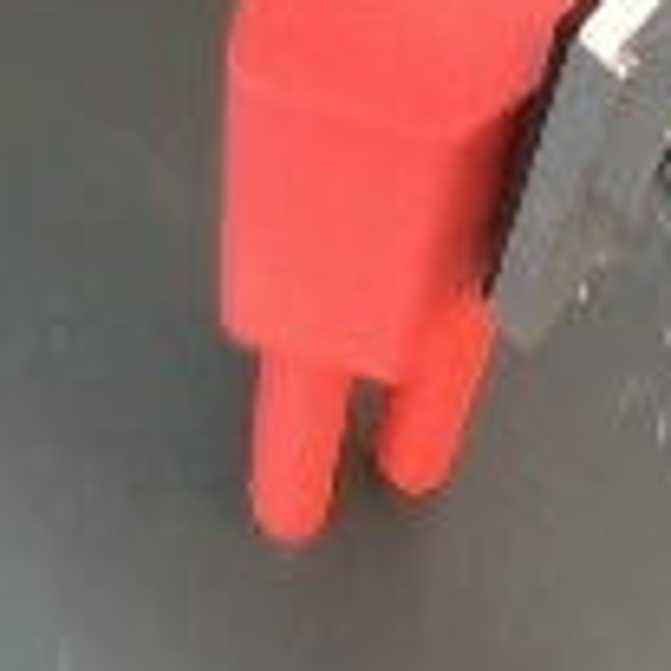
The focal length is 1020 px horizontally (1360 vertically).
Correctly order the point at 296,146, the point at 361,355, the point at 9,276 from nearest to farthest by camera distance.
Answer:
the point at 296,146
the point at 361,355
the point at 9,276

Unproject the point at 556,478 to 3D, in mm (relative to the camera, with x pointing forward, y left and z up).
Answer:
(213, -44, -21)

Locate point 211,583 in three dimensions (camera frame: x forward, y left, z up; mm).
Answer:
(195, 24, -35)

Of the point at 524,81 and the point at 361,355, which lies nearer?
the point at 524,81

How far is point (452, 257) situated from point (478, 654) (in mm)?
77

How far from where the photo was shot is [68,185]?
0.747ft

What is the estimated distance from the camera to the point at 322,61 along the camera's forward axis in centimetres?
12.1

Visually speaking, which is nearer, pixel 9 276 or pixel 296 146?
pixel 296 146

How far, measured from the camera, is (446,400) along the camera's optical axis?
0.597 feet

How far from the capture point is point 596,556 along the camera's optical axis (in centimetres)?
20.7

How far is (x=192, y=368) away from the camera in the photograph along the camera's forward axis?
21.3cm

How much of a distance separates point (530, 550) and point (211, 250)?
0.267 ft

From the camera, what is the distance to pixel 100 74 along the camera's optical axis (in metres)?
0.24

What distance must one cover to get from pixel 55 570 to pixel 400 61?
108 mm

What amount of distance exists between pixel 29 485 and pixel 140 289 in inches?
1.60

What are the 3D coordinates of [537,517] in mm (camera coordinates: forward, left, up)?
(209, -39, -27)

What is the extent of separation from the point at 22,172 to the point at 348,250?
0.12 m

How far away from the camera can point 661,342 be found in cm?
23.0

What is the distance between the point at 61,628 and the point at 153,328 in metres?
0.05

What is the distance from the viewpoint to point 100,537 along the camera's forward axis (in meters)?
0.20

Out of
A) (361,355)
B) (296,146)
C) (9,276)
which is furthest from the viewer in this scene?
(9,276)

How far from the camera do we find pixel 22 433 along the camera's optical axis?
0.20 metres
